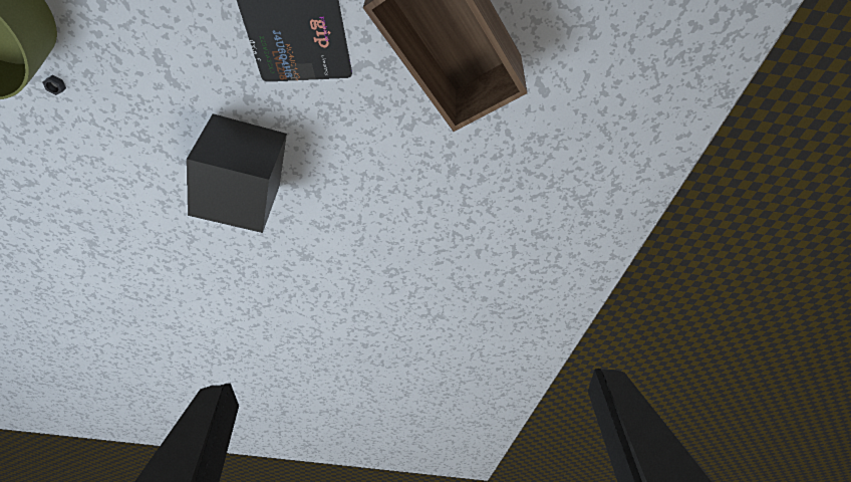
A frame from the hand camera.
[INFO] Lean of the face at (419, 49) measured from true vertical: 0 degrees
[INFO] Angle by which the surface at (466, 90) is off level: 90 degrees
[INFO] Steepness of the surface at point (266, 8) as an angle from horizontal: 0 degrees
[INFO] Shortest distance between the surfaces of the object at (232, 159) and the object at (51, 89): 8.6 centimeters
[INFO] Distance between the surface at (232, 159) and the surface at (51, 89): 12.0 centimeters
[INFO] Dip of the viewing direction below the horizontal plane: 44 degrees
